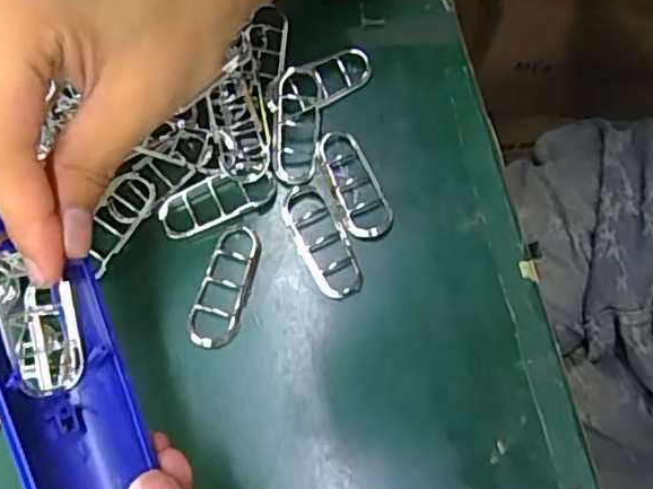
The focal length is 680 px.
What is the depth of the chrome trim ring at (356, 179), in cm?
31.1
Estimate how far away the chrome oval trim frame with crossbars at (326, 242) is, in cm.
30.2
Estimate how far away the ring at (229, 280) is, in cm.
29.4
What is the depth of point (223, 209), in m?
0.302
